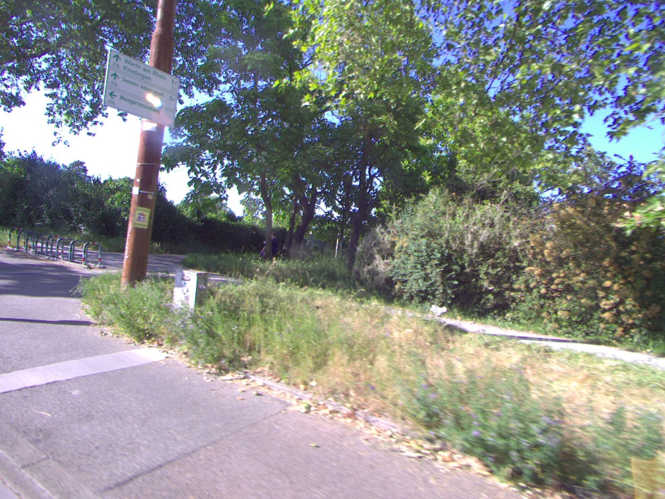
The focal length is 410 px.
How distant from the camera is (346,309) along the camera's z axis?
19.6 feet

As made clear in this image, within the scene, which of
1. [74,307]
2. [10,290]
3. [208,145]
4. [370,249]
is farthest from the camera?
[208,145]

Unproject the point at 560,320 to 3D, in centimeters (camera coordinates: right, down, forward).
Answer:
(474, 143, 833)

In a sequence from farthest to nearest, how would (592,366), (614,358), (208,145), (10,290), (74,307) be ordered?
(208,145), (10,290), (74,307), (614,358), (592,366)

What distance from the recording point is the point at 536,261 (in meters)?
9.05

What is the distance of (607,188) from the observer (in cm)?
833

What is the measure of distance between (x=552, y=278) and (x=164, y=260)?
1399 centimetres

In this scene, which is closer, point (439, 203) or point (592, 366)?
point (592, 366)

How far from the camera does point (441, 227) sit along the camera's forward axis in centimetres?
934

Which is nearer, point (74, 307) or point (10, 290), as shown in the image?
point (74, 307)

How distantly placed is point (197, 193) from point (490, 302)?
821 cm

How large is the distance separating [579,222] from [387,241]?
432 cm

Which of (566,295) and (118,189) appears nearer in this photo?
(566,295)

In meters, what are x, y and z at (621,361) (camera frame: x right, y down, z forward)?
(4.05, 1.50, 5.55)

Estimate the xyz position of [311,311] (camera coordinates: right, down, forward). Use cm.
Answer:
(-27, 78, 540)

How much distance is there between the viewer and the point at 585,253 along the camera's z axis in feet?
26.0

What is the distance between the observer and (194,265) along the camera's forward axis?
14.0 meters

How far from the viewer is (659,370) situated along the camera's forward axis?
17.1ft

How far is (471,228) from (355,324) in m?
5.04

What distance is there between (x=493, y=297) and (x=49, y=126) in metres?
21.2

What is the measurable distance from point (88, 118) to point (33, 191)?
758cm

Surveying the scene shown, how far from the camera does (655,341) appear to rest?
707 centimetres

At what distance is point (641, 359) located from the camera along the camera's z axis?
6.10m
